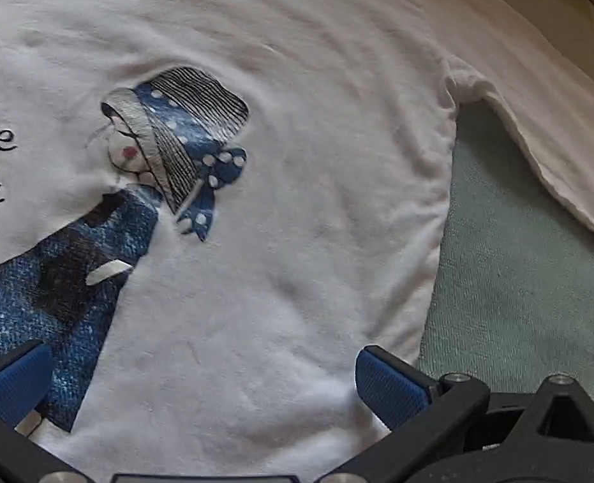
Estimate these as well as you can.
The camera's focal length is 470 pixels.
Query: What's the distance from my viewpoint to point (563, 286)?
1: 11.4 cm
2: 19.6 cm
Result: 2
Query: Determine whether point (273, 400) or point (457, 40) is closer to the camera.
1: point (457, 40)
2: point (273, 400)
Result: 2
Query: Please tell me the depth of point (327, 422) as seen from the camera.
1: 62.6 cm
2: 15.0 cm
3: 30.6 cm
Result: 2
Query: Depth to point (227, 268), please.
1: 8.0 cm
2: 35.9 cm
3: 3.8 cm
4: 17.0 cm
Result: 4
